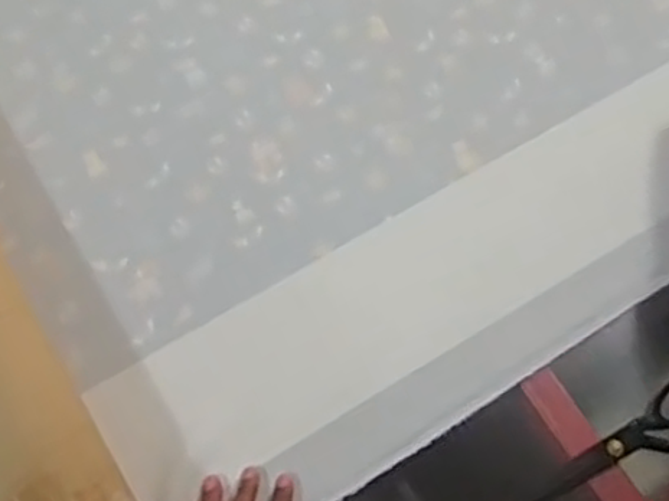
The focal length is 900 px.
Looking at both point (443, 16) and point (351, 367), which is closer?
point (351, 367)

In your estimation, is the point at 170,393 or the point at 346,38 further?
the point at 346,38

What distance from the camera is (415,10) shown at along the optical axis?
0.845 metres

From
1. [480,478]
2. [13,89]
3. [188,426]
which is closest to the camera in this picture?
[188,426]

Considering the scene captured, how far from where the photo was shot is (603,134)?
789 millimetres

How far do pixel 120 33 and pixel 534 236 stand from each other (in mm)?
420

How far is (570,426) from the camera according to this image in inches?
27.82

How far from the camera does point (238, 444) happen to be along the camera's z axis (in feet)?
2.349

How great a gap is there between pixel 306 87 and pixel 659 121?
316 millimetres

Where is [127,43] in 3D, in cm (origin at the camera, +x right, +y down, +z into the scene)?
(-19.1, -19.1, 82.6)

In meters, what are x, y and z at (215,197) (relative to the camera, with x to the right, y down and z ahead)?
(-0.103, -0.045, 0.774)

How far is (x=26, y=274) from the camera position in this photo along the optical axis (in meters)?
0.736

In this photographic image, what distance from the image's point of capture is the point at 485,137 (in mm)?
792

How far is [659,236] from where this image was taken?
2.474 feet

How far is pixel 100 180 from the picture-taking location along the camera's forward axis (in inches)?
30.53

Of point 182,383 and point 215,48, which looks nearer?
point 182,383

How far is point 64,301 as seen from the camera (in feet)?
2.400

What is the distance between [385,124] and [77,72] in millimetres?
284

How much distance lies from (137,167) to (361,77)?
21.7 cm

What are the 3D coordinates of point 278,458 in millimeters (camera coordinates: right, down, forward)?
(-44, 164, 705)

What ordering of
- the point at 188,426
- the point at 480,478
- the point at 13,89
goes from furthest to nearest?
the point at 480,478 > the point at 13,89 > the point at 188,426

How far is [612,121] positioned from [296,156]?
0.281 metres

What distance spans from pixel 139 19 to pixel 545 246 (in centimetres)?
42.8
